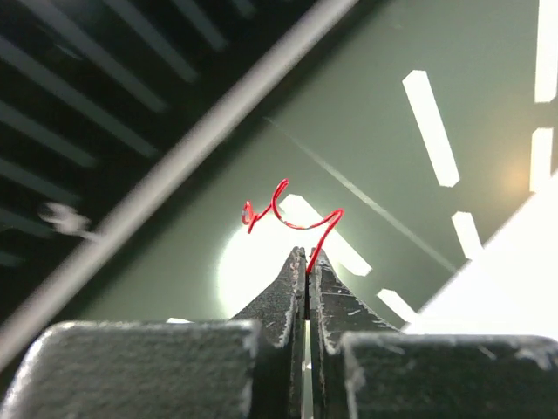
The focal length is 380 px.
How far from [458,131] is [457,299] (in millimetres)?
411

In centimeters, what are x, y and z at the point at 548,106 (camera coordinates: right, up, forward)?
(58.5, 22.3, 76.5)

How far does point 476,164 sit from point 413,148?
14.7 cm

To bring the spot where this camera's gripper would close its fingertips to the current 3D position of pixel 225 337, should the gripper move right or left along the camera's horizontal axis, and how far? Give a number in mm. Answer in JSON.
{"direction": "left", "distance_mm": 17}

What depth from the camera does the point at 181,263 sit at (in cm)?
100.4

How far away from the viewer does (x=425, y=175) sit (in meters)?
0.843

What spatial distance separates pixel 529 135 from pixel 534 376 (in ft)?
3.013

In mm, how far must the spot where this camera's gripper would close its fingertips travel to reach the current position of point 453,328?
593

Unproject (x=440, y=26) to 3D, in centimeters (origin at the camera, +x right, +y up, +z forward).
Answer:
(43.1, 48.7, 96.5)

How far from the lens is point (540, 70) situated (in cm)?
79.9

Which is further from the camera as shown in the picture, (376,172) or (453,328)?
(376,172)

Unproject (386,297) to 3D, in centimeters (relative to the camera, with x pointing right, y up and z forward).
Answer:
(22.4, -18.2, 76.7)

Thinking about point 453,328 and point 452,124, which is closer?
point 453,328

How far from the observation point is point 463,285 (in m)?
0.651

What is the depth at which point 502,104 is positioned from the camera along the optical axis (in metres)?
0.819

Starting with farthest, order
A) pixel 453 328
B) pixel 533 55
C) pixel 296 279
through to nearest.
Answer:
pixel 533 55, pixel 453 328, pixel 296 279

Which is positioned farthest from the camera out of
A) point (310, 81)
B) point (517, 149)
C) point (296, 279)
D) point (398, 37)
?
point (310, 81)

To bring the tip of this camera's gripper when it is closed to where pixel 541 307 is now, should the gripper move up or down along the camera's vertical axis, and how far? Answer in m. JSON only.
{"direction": "down", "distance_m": 0.141}

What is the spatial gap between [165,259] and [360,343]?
1057 mm

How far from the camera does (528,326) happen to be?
22.55 inches

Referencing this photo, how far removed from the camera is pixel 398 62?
0.985 meters

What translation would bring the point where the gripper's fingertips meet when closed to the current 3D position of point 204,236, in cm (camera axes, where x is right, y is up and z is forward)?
(-20.5, -5.0, 85.5)

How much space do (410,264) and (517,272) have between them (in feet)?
0.675

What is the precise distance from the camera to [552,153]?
28.74 inches

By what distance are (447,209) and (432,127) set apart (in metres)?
0.213

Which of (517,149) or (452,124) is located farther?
(452,124)

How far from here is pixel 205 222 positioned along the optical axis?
1.021 m
